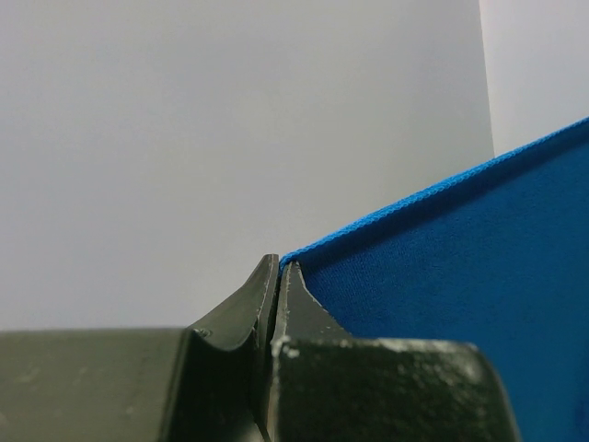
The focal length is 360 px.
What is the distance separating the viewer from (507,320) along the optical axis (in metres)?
0.20

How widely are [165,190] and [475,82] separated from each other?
2.430ft

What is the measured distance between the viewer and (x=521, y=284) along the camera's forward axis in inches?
7.78

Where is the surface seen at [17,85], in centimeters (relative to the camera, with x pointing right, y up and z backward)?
(-40.2, 20.4, -52.2)

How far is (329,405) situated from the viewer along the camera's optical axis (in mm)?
29

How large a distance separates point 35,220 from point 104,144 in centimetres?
16.7

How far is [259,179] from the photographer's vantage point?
27.88 inches

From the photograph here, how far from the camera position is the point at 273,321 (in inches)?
3.44

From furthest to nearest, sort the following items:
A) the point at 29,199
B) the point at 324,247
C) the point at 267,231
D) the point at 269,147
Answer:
the point at 267,231
the point at 269,147
the point at 29,199
the point at 324,247

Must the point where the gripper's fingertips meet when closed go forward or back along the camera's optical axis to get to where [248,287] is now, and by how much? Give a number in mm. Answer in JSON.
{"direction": "back", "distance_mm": 42}

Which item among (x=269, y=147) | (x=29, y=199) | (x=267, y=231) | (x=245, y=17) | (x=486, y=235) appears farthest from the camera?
(x=267, y=231)

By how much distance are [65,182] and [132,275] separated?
0.20 m

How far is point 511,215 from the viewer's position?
18.4 cm

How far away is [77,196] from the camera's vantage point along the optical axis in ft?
1.95

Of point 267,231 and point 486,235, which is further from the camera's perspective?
point 267,231

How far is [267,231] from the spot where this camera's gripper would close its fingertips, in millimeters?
605

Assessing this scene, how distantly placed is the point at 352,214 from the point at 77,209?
0.55m

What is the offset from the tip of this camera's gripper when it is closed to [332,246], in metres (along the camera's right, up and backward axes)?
(0.022, 0.008, -0.002)

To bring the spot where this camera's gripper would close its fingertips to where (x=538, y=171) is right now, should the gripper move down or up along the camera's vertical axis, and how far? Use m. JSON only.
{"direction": "up", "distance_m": 0.045}

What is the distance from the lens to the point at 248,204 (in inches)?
28.22

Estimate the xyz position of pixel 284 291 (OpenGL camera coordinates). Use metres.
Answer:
(-0.002, -0.019, -0.105)

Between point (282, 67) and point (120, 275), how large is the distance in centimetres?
48.5

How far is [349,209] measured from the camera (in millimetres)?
817

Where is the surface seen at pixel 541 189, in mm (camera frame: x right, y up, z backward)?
(132, 19, -189)

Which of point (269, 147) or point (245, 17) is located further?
point (269, 147)

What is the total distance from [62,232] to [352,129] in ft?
1.89

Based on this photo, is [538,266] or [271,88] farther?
[271,88]
